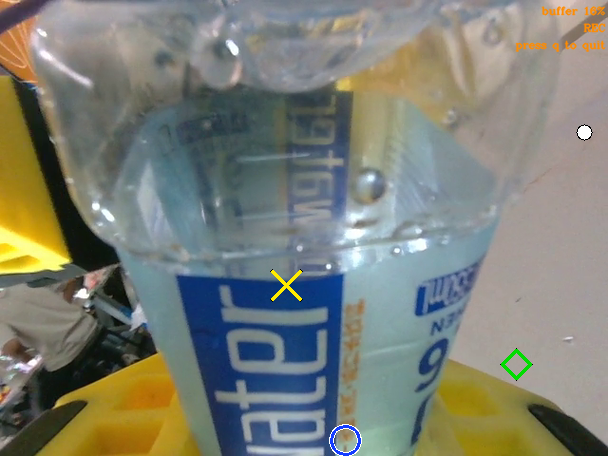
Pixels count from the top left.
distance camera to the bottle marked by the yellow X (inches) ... 1.8
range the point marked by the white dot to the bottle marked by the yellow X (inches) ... 16.7
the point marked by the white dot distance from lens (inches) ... 13.9
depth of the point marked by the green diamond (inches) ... 10.3
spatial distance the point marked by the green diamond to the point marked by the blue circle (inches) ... 10.2
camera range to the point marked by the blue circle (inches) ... 2.2
